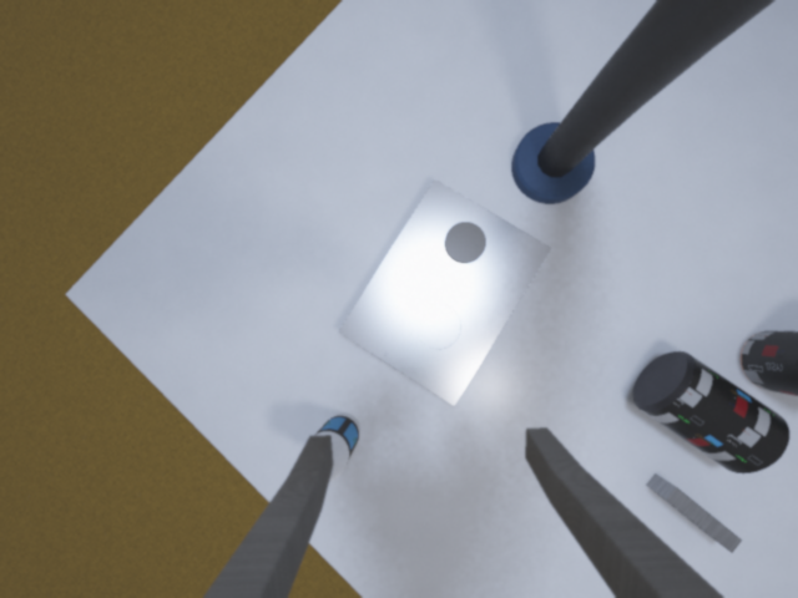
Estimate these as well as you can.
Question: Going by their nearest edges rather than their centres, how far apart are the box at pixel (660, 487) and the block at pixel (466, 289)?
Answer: 22.5 cm

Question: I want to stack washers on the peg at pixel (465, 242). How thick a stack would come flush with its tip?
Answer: 1.0 cm

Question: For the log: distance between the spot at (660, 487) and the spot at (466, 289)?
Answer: 29.1 cm

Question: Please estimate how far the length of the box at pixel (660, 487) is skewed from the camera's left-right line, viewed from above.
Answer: 39°

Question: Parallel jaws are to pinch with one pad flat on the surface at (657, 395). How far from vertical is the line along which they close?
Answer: 89°

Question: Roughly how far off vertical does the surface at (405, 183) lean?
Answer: 90°

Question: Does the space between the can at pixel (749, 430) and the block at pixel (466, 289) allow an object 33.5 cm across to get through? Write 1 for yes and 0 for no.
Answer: 0

